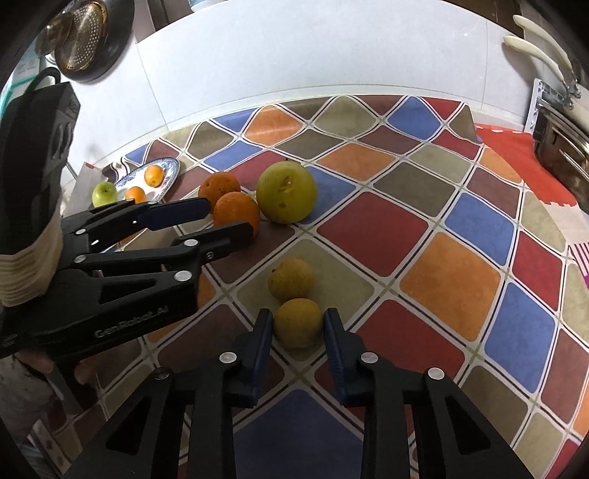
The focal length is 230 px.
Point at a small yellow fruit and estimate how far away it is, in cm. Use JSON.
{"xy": [299, 318], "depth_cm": 11.2}
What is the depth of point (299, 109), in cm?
28.0
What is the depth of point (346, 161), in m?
0.231
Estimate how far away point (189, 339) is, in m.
0.134
